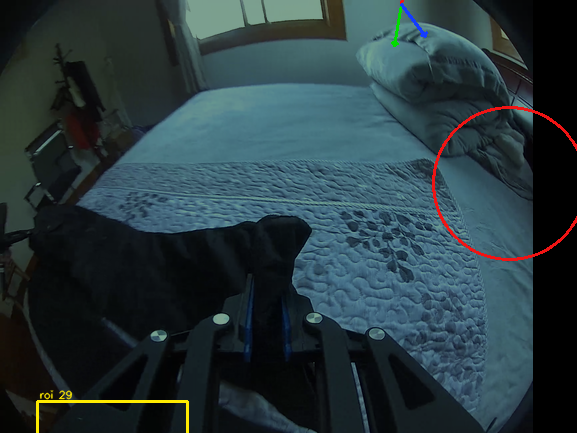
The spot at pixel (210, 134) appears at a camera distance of 0.724 m.
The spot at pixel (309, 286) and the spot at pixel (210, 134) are 0.689 m apart.
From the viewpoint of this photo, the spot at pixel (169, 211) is 0.456 m away.
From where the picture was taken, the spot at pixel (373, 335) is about 0.064 m away.
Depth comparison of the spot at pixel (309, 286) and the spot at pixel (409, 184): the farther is the spot at pixel (409, 184).
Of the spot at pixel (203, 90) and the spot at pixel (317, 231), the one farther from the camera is the spot at pixel (203, 90).
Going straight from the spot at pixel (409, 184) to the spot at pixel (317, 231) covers 0.268 m.
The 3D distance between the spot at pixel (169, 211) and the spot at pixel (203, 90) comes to 1.679 m.
